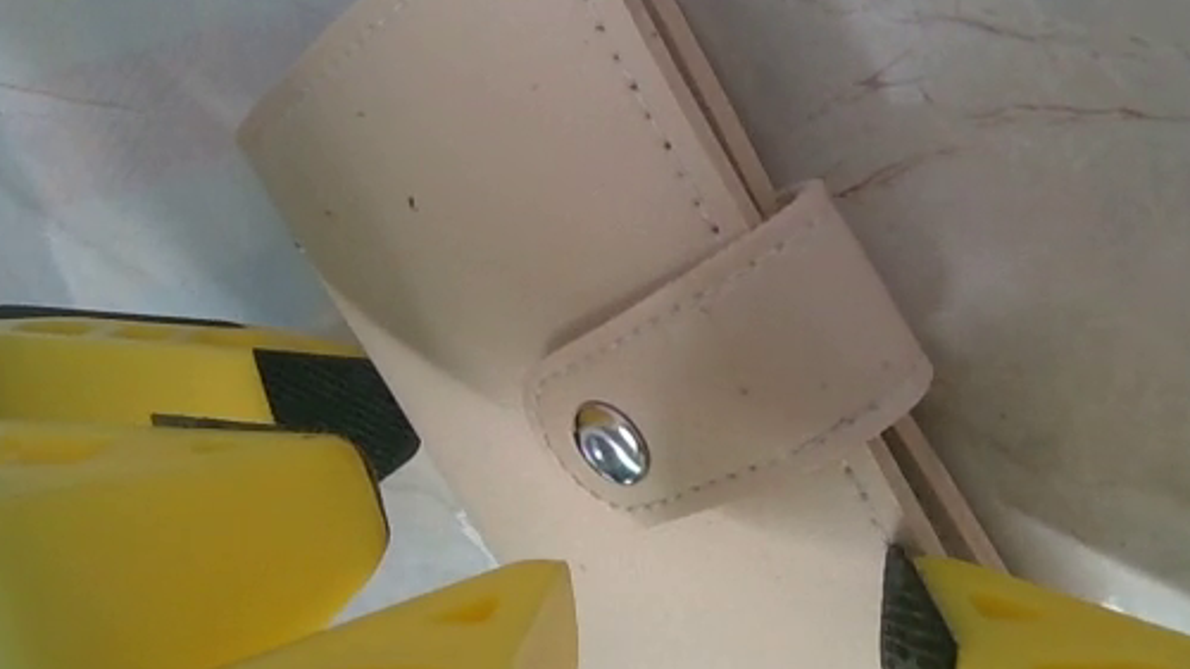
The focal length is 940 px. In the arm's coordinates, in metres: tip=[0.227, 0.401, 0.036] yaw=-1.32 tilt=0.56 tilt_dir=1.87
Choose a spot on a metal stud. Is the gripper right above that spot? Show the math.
Metal stud: pixel (610, 441)
Spot straight below the gripper: (780, 544)
Error right in the picture ≈ -0.018 m
Error up in the picture ≈ 0.010 m
Picture right, in the arm's axes = (cos(yaw), sin(yaw)) = (cos(-1.32), sin(-1.32)) = (0.248, -0.969)
Picture up, in the arm's axes = (-sin(yaw), cos(yaw)) = (0.969, 0.248)
Move = error right * picture right + error up * picture up = -0.018 * (0.248, -0.969) + 0.010 * (0.969, 0.248) = (0.005, 0.020) m
New position = tip + move = (0.227, 0.401) + (0.005, 0.020) = (0.232, 0.421) m
Length of the move = sqrt(0.005^2 + 0.020^2) = 0.021 m
Lined up (within 0.02 m)? 0.021 >= 0.02, so no
